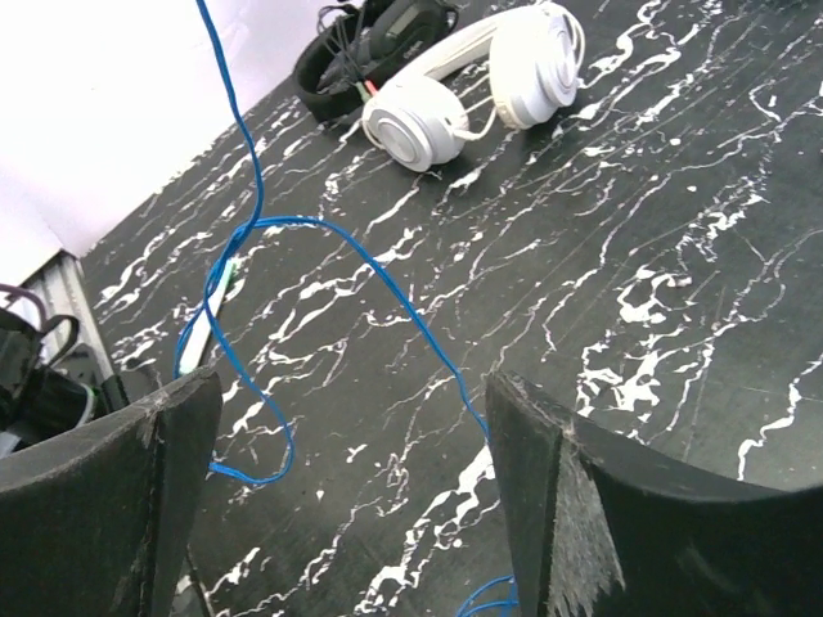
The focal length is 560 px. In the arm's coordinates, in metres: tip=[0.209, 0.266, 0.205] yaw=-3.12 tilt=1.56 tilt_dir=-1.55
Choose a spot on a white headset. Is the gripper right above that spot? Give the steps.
White headset: pixel (531, 41)
Where the gripper would land: (525, 563)
Gap right in the image ~ 0.088 m
Gap up in the image ~ 0.336 m
Image right, in the arm's axes = (cos(yaw), sin(yaw)) = (cos(-3.12), sin(-3.12)) = (-1.000, -0.022)
Image up, in the arm's axes = (-sin(yaw), cos(yaw)) = (0.022, -1.000)
Move = gap right * image right + gap up * image up = 0.088 * (-1.000, -0.022) + 0.336 * (0.022, -1.000) = (-0.081, -0.338) m
Goal = tip + move = (0.209, 0.266) + (-0.081, -0.338) = (0.128, -0.072) m
Length of the move = sqrt((-0.081)**2 + (-0.338)**2) = 0.348 m
Lined up (within 0.02 m)? 0.348 >= 0.02, so no
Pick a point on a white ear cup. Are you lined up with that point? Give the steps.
White ear cup: pixel (413, 115)
Where the gripper would land: (525, 563)
Gap right in the image ~ -0.012 m
Gap up in the image ~ 0.321 m
Image right, in the arm's axes = (cos(yaw), sin(yaw)) = (cos(-3.12), sin(-3.12)) = (-1.000, -0.022)
Image up, in the arm's axes = (-sin(yaw), cos(yaw)) = (0.022, -1.000)
Move = gap right * image right + gap up * image up = -0.012 * (-1.000, -0.022) + 0.321 * (0.022, -1.000) = (0.019, -0.321) m
Goal = tip + move = (0.209, 0.266) + (0.019, -0.321) = (0.228, -0.055) m
Length of the move = sqrt(0.019**2 + (-0.321)**2) = 0.322 m
Lined up (within 0.02 m)? 0.322 >= 0.02, so no
